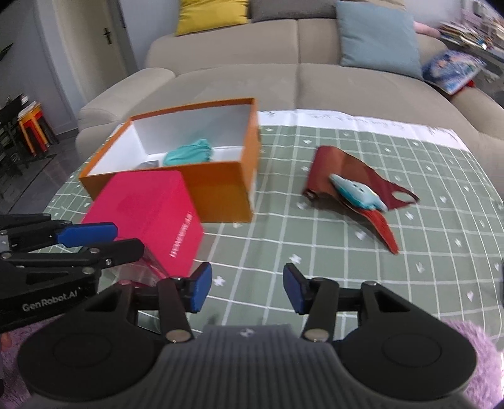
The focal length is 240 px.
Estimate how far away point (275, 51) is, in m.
1.017
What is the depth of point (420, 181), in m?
0.365
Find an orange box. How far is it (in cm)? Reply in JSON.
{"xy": [221, 185], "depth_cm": 30.1}
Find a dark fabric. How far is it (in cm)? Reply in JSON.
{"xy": [261, 10], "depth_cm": 91.5}
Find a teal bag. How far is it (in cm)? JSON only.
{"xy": [198, 152], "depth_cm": 42.2}
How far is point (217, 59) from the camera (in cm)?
109.7
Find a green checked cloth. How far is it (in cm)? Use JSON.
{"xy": [447, 267], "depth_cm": 24.7}
